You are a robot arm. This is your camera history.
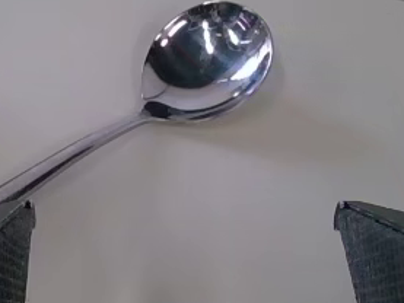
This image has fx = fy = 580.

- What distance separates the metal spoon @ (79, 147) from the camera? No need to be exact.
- That's 181 millimetres.
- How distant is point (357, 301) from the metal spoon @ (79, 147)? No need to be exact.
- Roughly 106 millimetres in a straight line.
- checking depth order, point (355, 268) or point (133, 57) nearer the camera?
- That would be point (355, 268).
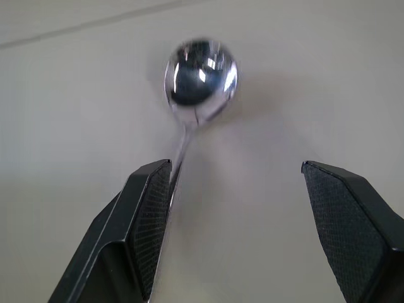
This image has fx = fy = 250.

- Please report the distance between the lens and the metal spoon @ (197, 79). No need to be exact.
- The depth is 138 millimetres.
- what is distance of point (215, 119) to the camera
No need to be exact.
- Somewhere near 144 millimetres.
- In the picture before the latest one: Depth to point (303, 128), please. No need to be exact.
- 205 millimetres, roughly.
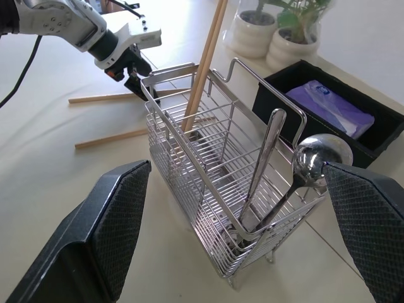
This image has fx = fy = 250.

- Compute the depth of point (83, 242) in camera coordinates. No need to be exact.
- Roughly 55 millimetres from the viewpoint.
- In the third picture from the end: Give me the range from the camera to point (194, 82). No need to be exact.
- Around 205 millimetres.
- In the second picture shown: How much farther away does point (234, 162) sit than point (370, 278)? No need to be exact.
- Around 73 millimetres, I think.
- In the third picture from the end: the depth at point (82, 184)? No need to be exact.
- 171 millimetres.
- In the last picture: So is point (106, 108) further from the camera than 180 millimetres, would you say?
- yes
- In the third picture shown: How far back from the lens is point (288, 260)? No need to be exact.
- Somewhere near 291 millimetres.
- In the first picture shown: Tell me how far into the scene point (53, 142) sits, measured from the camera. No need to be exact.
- 180 millimetres or so.
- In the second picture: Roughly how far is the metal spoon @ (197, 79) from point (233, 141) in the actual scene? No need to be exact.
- Looks like 40 millimetres.
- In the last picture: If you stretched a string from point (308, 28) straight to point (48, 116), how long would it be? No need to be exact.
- 570 millimetres or so.
